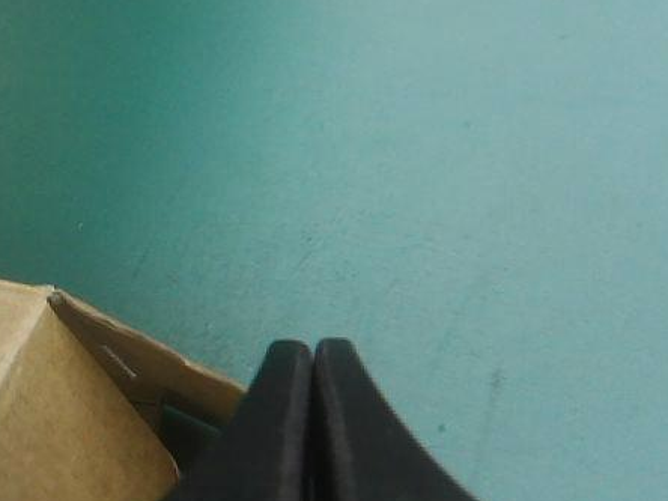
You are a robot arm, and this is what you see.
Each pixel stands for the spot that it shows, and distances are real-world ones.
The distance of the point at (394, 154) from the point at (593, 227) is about 5 inches.
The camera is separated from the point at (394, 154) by 17 inches.
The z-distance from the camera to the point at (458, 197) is 17 inches.
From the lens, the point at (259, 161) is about 17 inches away.
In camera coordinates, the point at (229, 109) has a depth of 17 inches.
